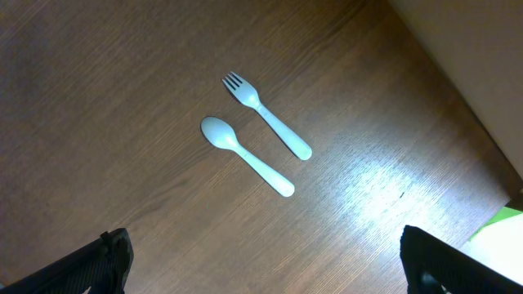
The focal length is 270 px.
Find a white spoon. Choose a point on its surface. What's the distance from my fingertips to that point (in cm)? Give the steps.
Where the fingertips would meet: at (258, 243), depth ~ 9.5 cm
White spoon: at (218, 131), depth ~ 35.3 cm
Ahead = object depth - fingertip depth = 35.3 - 9.5 = 25.8 cm
Right of the fingertips ~ -5.4 cm
Down from the fingertips ~ -5.4 cm
Straight-line distance = sqrt(ahead**2 + right**2 + down**2) = sqrt(25.8**2 + (-5.4)**2 + (-5.4)**2) = 26.9 cm
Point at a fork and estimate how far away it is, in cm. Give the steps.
Position in the image: (239, 86)
Edges: (227, 75), (309, 157)
Apparent size = sqrt((309 - 227)**2 + (157 - 75)**2) = 116 px
Actual size ~ 15.8 cm
Depth = focal length * actual size / apparent size = 270 * 15.8 / 116 = 36.8 cm
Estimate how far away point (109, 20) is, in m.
0.332
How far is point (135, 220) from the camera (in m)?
0.360
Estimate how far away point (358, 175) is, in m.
0.391
